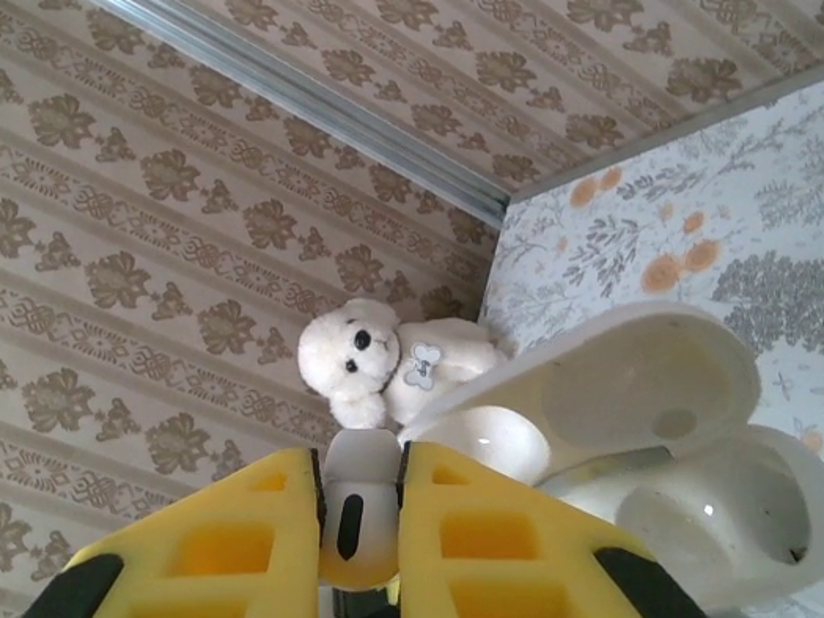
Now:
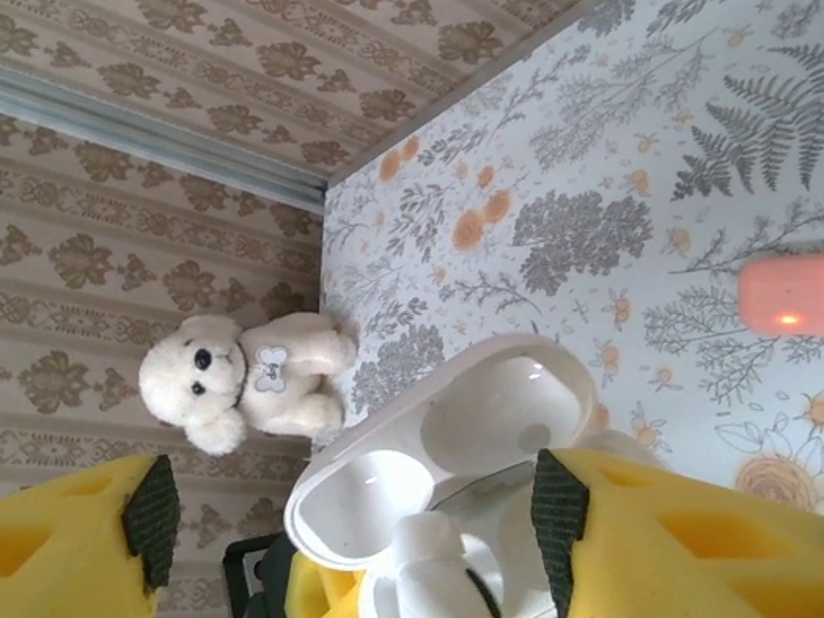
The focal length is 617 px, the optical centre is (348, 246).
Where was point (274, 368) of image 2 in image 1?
[425, 366]
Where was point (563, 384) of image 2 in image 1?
moved
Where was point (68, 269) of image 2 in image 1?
[257, 229]
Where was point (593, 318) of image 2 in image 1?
[798, 397]
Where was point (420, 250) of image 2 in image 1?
[601, 284]
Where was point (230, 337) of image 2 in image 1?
[389, 325]
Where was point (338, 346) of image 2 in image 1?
[493, 360]
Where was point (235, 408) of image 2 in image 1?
[380, 393]
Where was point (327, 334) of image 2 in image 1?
[484, 346]
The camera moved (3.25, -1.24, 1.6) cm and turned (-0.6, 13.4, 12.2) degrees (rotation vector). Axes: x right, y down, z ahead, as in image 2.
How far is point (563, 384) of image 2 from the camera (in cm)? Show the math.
Same point in image 1: it moved, so can't triangulate
Depth by eye ≈ 9.5 cm
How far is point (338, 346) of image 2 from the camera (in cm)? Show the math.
Same point in image 1: (493, 360)
Lens distortion: small
With the camera's turn undone = (493, 360) rotated by (0.6, -13.4, -12.2) degrees = (366, 333)
Shift in x = 366 − 338 = 28 px
Pixels from centre = 366 − 348 = 18 px
Depth = (focal length × move right − pixels from centre × move ahead) ÷ shift = (617 × 3.25 − 18 × 1.6) ÷ 28 = (2005.25 − 28.8) ÷ 28 = 1976.45 ÷ 28 = 70.6 cm
